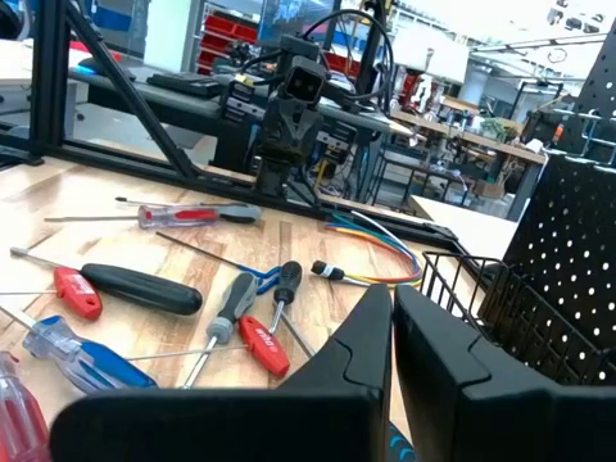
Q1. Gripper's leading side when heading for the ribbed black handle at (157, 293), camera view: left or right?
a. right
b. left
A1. b

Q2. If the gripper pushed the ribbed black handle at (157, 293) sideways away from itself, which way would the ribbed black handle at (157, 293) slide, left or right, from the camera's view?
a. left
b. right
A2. a

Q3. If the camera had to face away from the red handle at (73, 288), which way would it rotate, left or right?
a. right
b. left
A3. a

